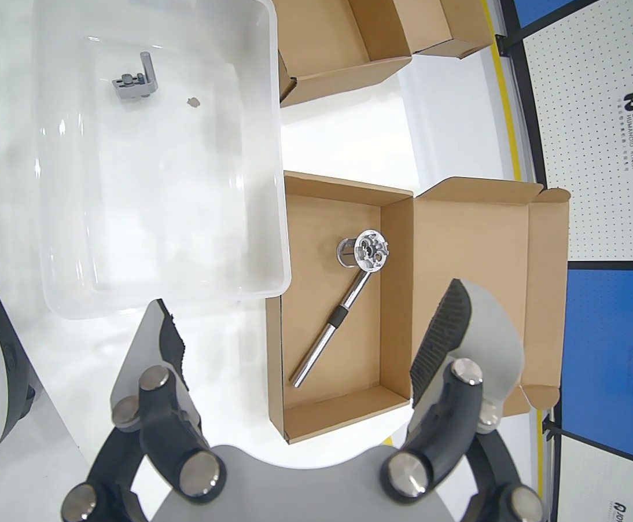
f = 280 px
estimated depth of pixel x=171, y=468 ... 2.3in.
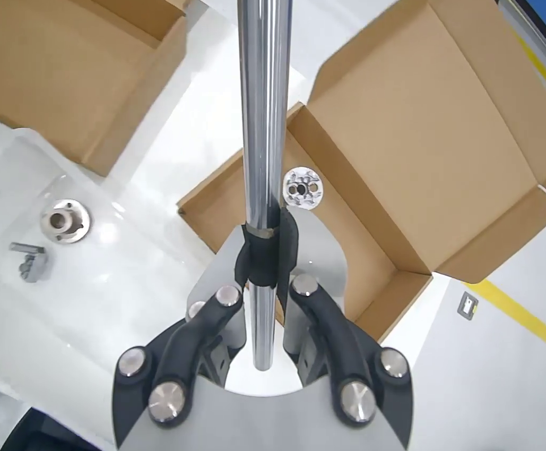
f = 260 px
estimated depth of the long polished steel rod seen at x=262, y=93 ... 3.3in.
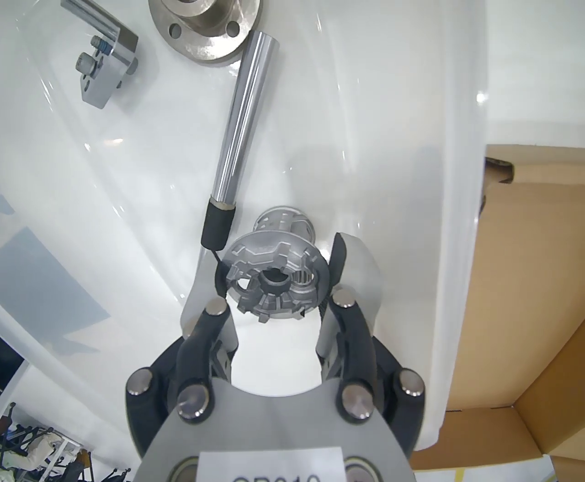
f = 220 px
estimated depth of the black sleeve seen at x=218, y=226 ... 6.0in.
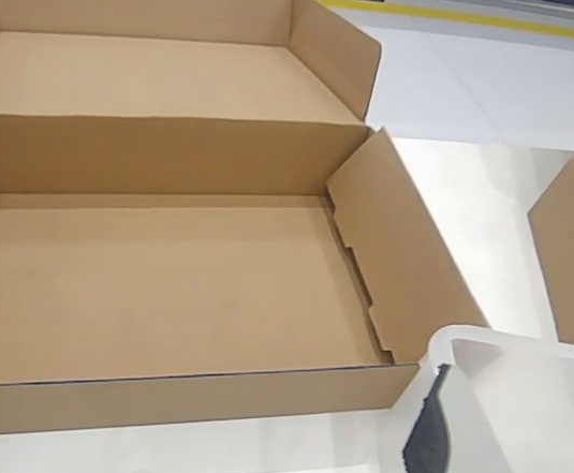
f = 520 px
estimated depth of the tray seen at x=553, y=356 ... 12.2in.
